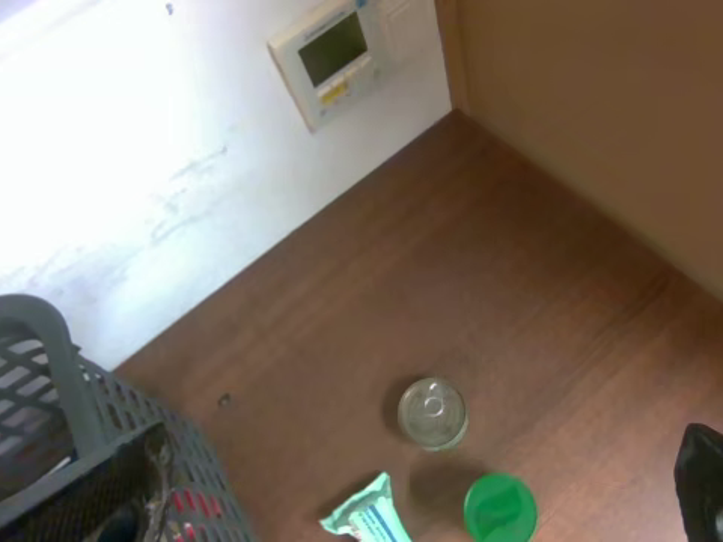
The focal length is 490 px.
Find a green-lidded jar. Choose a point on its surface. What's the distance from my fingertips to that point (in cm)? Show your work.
Where the fingertips would meet: pixel (428, 448), depth ≈ 9.5 cm
Green-lidded jar: pixel (499, 503), depth ≈ 43.6 cm
Forward = object depth - fingertip depth = 43.6 - 9.5 = 34.1 cm
Right of the fingertips ≈ 6.3 cm
Down from the fingertips ≈ 17.5 cm
Straight-line distance = sqrt(forward^2 + right^2 + down^2) = sqrt(34.1^2 + 6.3^2 + 17.5^2) = 38.8 cm
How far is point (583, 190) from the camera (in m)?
0.66
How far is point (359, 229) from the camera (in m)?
0.70
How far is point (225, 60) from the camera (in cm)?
48.1
